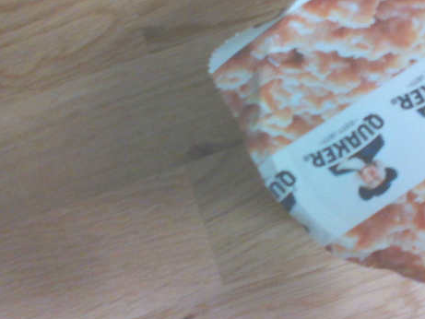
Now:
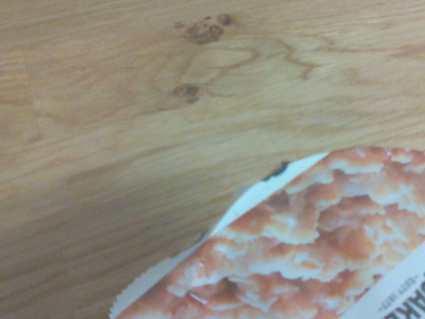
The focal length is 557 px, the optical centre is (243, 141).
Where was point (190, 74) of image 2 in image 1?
out of view
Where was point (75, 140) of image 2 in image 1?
out of view
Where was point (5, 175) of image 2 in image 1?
out of view
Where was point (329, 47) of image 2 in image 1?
out of view
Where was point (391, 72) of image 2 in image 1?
out of view
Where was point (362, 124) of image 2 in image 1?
out of view
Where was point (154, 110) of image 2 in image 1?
out of view
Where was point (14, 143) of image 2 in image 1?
out of view
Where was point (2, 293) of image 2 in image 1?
out of view
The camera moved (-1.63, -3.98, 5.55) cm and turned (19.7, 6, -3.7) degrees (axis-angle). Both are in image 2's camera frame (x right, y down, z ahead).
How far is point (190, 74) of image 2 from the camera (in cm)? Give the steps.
Same point in image 1: out of view, so can't triangulate
Depth ≈ 26.4 cm
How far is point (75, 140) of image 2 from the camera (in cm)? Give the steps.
Same point in image 1: out of view, so can't triangulate
Depth ≈ 23.7 cm
